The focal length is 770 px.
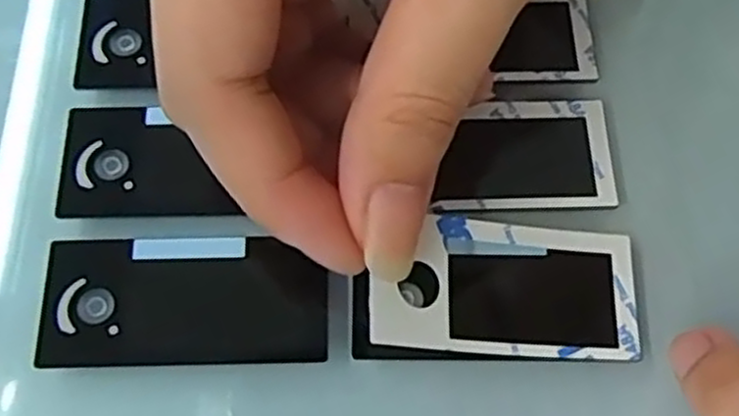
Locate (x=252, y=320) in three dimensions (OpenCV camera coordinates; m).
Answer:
(-0.025, 0.024, 0.162)

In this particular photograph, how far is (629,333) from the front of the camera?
16.0 centimetres

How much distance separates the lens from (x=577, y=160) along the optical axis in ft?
0.58

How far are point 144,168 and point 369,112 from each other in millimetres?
64

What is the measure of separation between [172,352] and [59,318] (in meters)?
0.03

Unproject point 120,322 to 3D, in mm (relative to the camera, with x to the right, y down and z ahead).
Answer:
(-52, 24, 161)

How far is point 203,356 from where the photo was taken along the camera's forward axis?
0.16m

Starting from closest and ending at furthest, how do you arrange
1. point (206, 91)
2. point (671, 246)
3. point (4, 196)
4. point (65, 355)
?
point (206, 91) → point (65, 355) → point (671, 246) → point (4, 196)

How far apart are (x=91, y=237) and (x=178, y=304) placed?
2.5 centimetres

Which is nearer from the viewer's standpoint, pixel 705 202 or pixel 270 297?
pixel 270 297

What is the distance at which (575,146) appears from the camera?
0.18 m

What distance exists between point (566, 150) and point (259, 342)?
0.08 metres

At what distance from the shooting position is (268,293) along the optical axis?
165mm

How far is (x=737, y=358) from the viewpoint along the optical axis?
140mm

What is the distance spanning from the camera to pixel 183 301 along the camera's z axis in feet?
0.54

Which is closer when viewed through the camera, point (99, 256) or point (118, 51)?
point (99, 256)

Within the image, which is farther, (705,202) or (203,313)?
(705,202)

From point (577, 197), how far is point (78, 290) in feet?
0.36

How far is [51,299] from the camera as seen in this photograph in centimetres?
16.3

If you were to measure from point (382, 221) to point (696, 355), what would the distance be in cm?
6.7

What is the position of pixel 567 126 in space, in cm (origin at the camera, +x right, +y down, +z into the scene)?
(4.6, -1.9, 18.0)

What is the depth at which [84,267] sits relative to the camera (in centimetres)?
16.6

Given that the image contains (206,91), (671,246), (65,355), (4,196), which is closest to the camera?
(206,91)
